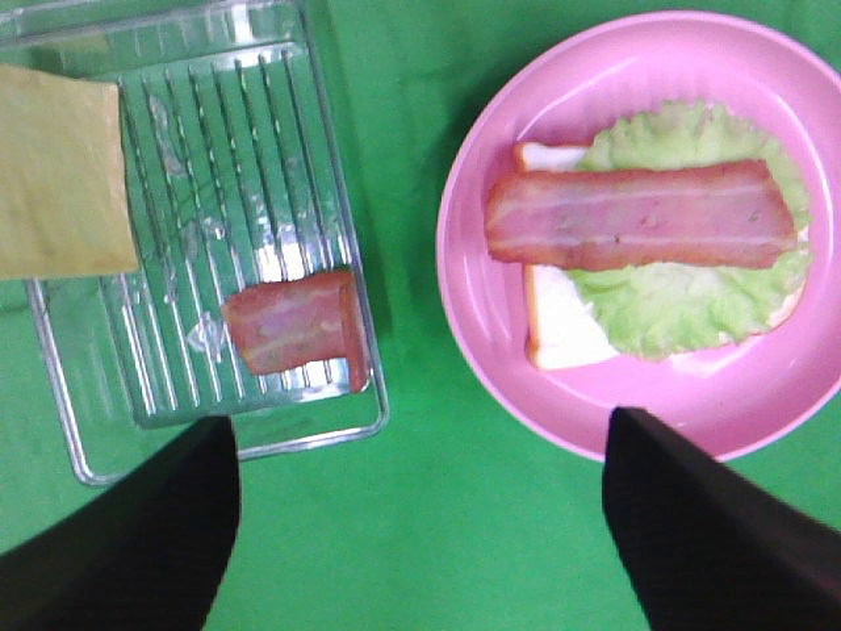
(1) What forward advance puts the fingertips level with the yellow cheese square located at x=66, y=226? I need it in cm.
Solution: About 16.7 centimetres.
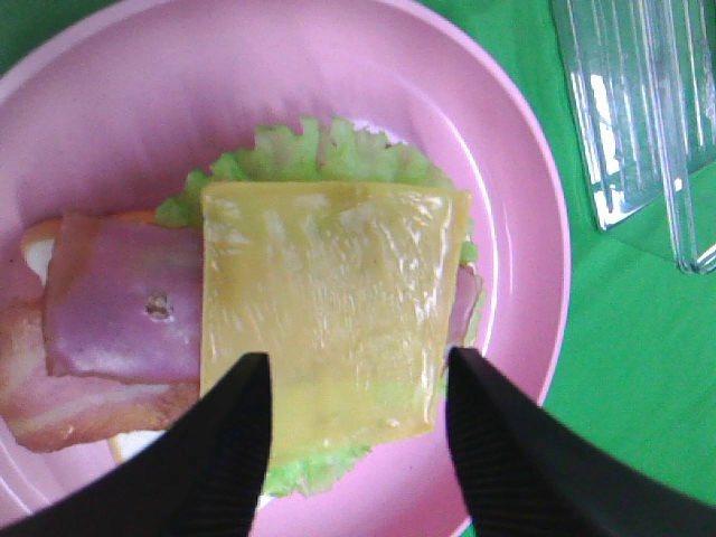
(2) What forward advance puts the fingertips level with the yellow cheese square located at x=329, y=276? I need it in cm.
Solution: About 4.6 centimetres.
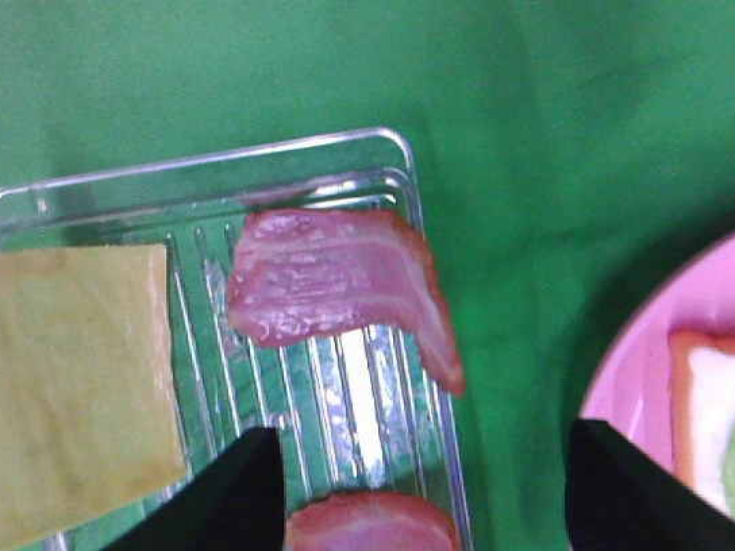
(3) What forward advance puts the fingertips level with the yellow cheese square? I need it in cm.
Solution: About 9.0 centimetres.
